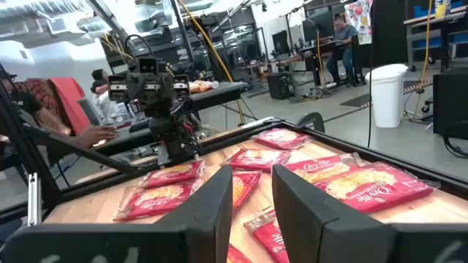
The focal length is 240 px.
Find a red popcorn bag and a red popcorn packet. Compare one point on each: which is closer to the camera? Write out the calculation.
Red popcorn bag: pixel (178, 174), depth ≈ 63.9 cm
Red popcorn packet: pixel (376, 187), depth ≈ 37.9 cm
Comparison: 37.9 < 63.9
Closer: red popcorn packet
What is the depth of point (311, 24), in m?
3.67
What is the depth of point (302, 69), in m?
4.81
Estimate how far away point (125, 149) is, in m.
1.00
